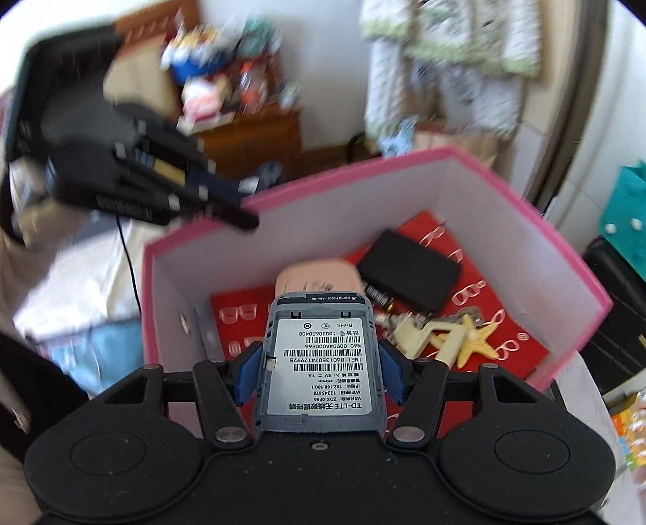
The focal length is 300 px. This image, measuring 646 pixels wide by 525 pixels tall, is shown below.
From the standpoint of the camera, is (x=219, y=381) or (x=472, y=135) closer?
(x=219, y=381)

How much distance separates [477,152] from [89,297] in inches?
51.08

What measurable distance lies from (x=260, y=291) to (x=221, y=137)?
92.2cm

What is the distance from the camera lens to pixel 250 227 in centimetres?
21.9

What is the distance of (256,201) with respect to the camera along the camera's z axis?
216mm

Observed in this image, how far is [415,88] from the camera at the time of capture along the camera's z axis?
1.17 m

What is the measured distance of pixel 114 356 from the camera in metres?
0.51

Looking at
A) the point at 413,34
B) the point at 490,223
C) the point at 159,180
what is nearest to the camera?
the point at 159,180

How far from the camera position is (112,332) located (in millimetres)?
545

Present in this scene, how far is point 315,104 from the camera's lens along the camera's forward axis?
4.327 ft

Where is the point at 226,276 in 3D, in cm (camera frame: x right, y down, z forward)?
(-8.1, -0.4, 25.6)

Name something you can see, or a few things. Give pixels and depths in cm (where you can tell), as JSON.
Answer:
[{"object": "white label", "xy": [319, 360]}, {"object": "pink box", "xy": [485, 186], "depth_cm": 23.2}]

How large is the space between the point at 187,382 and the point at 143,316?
101 mm

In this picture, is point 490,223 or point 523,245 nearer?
point 523,245

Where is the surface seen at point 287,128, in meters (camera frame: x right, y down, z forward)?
(-0.118, -0.567, 1.014)

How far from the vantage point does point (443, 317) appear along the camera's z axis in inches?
9.70

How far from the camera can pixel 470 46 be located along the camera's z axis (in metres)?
0.57

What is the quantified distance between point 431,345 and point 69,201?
0.861ft
